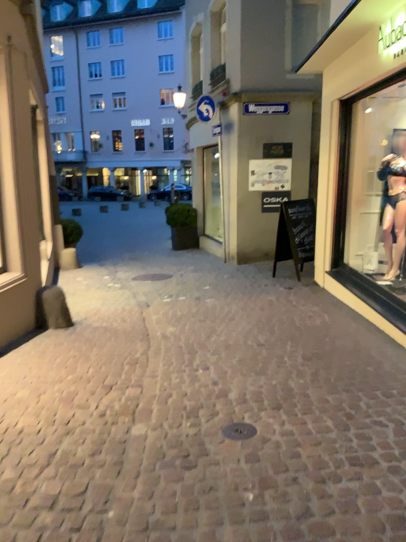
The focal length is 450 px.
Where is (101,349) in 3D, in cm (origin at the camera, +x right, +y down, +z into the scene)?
(-92, 77, 414)

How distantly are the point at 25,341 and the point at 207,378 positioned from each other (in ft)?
6.65

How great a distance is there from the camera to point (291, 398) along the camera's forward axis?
120 inches

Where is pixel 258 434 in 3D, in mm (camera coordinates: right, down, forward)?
(320, 968, 2594)

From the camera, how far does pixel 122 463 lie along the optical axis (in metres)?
2.34

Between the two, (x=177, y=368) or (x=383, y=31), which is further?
(x=383, y=31)

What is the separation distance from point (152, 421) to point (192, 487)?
2.39 ft

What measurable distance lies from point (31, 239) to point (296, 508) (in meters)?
3.68

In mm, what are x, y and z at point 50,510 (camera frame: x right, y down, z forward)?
(-661, 1070, 1976)

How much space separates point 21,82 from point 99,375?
2982mm

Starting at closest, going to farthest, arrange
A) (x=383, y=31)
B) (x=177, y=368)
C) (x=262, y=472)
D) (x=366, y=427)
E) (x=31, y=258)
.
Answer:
(x=262, y=472)
(x=366, y=427)
(x=177, y=368)
(x=383, y=31)
(x=31, y=258)

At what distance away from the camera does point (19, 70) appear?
4.43m

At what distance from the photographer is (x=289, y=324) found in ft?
15.5

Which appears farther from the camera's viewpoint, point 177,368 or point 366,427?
point 177,368

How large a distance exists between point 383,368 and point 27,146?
3877 millimetres

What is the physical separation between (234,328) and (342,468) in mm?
2459

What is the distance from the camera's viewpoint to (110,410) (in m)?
2.94

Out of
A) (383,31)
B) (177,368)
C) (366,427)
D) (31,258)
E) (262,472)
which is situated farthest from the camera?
(31,258)

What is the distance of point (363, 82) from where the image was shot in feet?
14.9

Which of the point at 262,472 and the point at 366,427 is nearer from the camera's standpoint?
the point at 262,472

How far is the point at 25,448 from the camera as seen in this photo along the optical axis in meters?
2.47

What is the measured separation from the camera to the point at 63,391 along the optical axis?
3.22m

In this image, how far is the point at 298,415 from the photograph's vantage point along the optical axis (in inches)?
110
